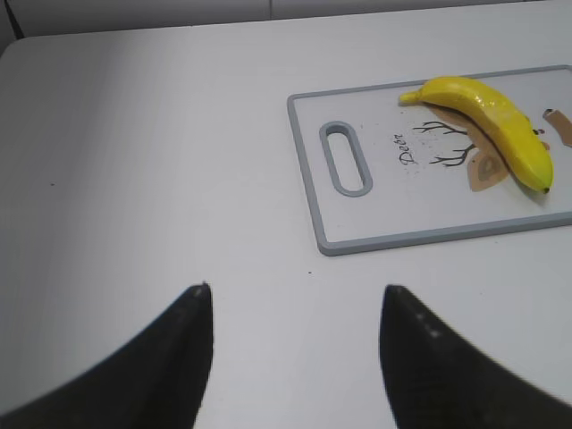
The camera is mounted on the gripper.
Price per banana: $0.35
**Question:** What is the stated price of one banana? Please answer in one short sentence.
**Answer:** The stated price of one banana is $0.35.

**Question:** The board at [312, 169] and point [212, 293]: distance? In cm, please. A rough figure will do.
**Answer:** 17

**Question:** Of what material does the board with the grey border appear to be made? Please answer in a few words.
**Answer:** It appears to be plastic.

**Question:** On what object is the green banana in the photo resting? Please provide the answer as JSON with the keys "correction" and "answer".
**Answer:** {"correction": "The banana is yellow, not green.", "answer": "It is resting on a cutting board."}

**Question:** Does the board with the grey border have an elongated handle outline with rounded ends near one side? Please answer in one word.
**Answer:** Yes

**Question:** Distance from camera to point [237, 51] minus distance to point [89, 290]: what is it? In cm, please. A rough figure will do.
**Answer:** 23

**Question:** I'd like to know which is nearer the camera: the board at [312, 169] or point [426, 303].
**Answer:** point [426, 303]

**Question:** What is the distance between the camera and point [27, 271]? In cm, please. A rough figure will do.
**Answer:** 39

